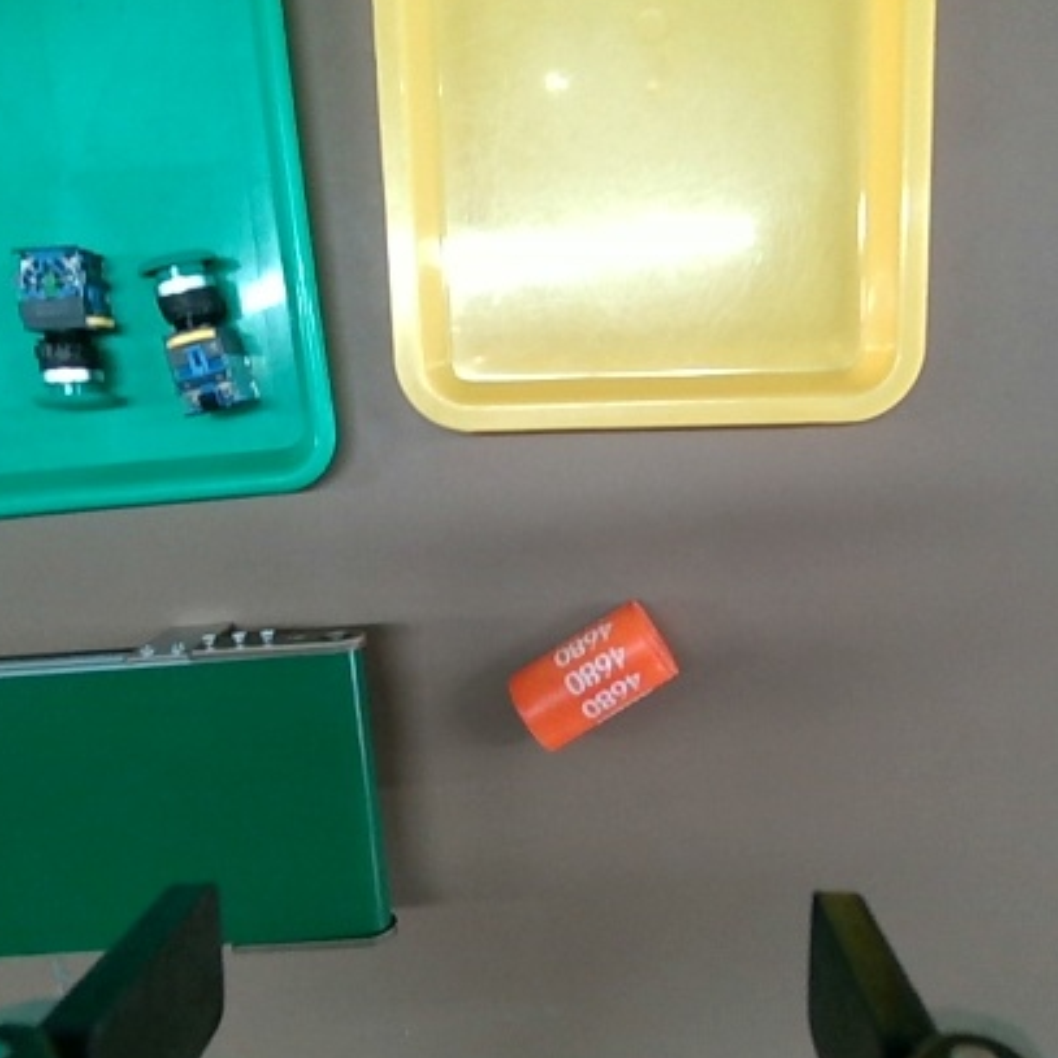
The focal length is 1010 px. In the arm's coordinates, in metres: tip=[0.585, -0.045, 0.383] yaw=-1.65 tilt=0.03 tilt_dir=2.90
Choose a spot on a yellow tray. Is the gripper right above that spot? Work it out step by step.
Yellow tray: at (656, 128)
Where the gripper would land: (567, 559)
Error right in the picture ≈ 0.048 m
Error up in the picture ≈ 0.219 m
Picture right, in the arm's axes = (cos(yaw), sin(yaw)) = (cos(-1.65), sin(-1.65)) = (-0.079, -0.997)
Picture up, in the arm's axes = (-sin(yaw), cos(yaw)) = (0.997, -0.079)
Move = error right × picture right + error up × picture up = 0.048 × (-0.079, -0.997) + 0.219 × (0.997, -0.079) = (0.215, -0.065) m
New position = tip + move = (0.585, -0.045) + (0.215, -0.065) = (0.800, -0.110) m
Distance to move = √(0.215² + (-0.065)²) = 0.225 m
Lined up (within 0.02 m)? 0.225 ≥ 0.02, so no
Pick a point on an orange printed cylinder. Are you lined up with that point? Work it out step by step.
Orange printed cylinder: at (617, 661)
Where the gripper would land: (567, 559)
Error right in the picture ≈ 0.025 m
Error up in the picture ≈ -0.049 m
Picture right, in the arm's axes = (cos(yaw), sin(yaw)) = (cos(-1.65), sin(-1.65)) = (-0.079, -0.997)
Picture up, in the arm's axes = (-sin(yaw), cos(yaw)) = (0.997, -0.079)
Move = error right × picture right + error up × picture up = 0.025 × (-0.079, -0.997) + (-0.049) × (0.997, -0.079) = (-0.051, -0.021) m
New position = tip + move = (0.585, -0.045) + (-0.051, -0.021) = (0.534, -0.066) m
Distance to move = √((-0.051)² + (-0.021)²) = 0.055 m
Lined up (within 0.02 m)? 0.055 ≥ 0.02, so no
